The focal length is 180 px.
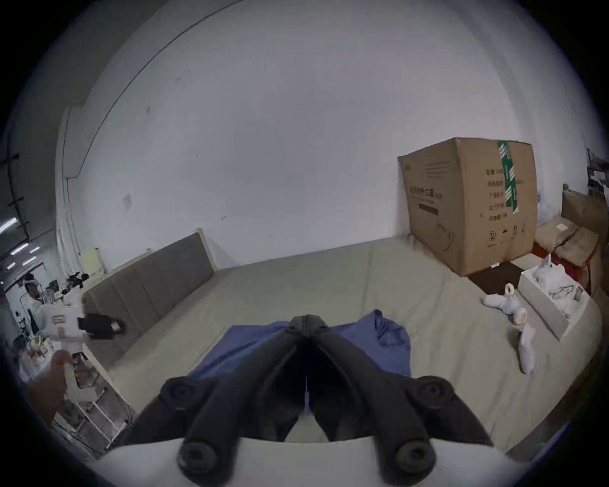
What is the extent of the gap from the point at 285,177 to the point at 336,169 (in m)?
0.32

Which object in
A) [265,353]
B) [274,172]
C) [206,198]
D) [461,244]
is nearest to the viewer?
[265,353]

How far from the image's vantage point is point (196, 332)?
0.61 m

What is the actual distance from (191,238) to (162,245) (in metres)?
0.66

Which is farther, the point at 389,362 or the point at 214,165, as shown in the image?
the point at 214,165

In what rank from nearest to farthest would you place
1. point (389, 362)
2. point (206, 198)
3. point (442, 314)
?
point (389, 362)
point (442, 314)
point (206, 198)

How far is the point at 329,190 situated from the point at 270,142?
49.2 centimetres

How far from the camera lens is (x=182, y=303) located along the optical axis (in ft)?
3.02

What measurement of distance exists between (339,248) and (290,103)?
996 mm

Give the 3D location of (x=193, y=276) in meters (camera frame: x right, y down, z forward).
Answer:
(-0.795, 0.234, 1.116)

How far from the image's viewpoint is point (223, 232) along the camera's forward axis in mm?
1286

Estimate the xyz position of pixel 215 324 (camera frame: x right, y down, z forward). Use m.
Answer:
(-0.370, 0.338, 0.644)

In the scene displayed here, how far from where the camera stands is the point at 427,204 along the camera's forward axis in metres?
0.72

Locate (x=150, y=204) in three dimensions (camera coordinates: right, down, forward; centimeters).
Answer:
(-153.9, -39.8, 134.1)

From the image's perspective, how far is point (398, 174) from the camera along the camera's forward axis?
960 millimetres

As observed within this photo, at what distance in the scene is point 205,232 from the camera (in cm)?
131.6

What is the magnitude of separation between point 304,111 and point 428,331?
1236 millimetres

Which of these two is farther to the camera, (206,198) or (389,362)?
(206,198)

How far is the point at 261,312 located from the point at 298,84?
1.32m

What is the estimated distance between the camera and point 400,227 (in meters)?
1.06

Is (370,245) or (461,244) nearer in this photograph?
(461,244)

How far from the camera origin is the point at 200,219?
4.221ft

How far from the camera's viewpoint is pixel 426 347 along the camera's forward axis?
32.1 centimetres
